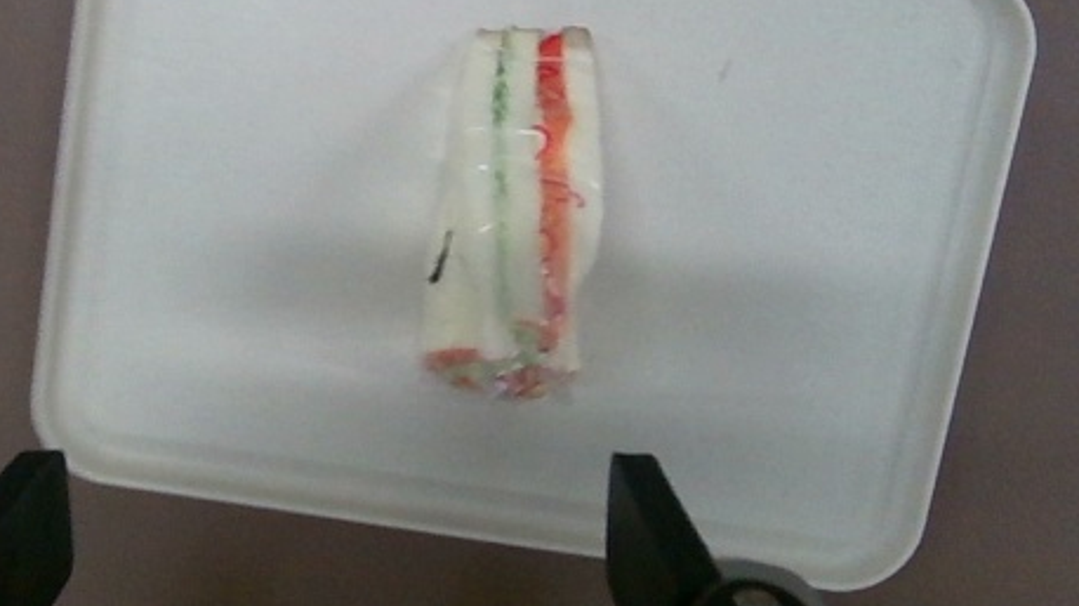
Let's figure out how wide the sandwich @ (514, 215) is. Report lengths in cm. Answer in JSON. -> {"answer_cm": 6.5}
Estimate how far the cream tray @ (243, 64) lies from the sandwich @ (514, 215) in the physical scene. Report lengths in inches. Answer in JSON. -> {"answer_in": 4.9}
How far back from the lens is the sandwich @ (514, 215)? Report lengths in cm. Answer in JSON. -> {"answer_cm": 34.3}
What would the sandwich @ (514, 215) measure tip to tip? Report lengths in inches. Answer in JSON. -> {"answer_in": 5.5}
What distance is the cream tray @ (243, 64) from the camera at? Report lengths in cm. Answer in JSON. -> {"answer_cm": 36.9}
